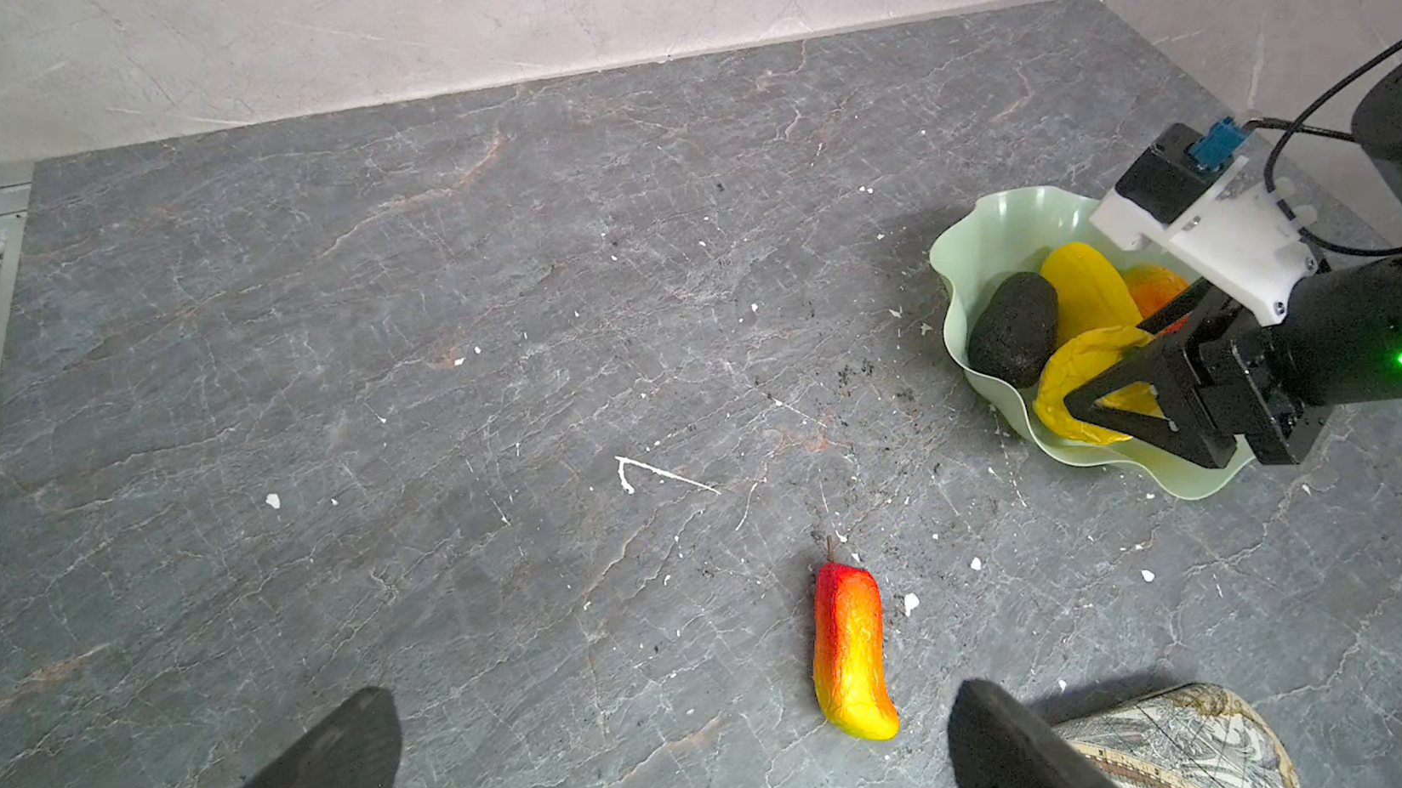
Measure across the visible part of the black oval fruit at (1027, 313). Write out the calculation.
Real size ≈ 7.8 cm
Edges: (993, 375), (1046, 279)
Size in the image = √((1046 - 993)² + (375 - 279)²) = 110 px
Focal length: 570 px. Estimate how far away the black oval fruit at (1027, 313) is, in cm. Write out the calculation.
Distance from the camera = focal length · real size / size in the image = 570 · 7.8 / 110 = 40.4 cm
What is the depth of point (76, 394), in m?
0.352
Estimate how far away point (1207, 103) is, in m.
0.622
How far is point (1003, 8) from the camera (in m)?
0.673
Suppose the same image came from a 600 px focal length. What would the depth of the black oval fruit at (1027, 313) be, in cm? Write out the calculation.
Distance from the camera = focal length · real size / size in the image = 600 · 7.8 / 110 = 42.5 cm
